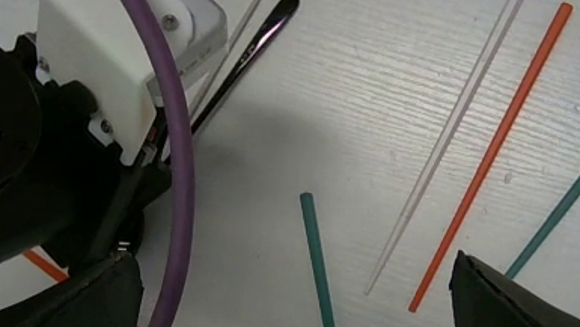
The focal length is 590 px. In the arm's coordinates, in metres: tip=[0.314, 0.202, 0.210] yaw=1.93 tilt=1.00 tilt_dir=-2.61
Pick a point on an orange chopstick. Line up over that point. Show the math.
Orange chopstick: at (565, 8)
Going straight down, the gripper lands at: (395, 260)
Gap right in the picture ≈ 0.094 m
Gap up in the picture ≈ 0.137 m
Picture right, in the arm's axes = (cos(yaw), sin(yaw)) = (cos(1.93), sin(1.93)) = (-0.352, 0.936)
Picture up, in the arm's axes = (-sin(yaw), cos(yaw)) = (-0.936, -0.352)
Move = gap right · picture right + gap up · picture up = 0.094 · (-0.352, 0.936) + 0.137 · (-0.936, -0.352) = (-0.161, 0.040) m
Target = tip + move = (0.314, 0.202) + (-0.161, 0.040) = (0.153, 0.242) m
Distance to move = √((-0.161)² + 0.040²) = 0.166 m
Lined up to begin with (within 0.02 m)? 0.166 ≥ 0.02, so no
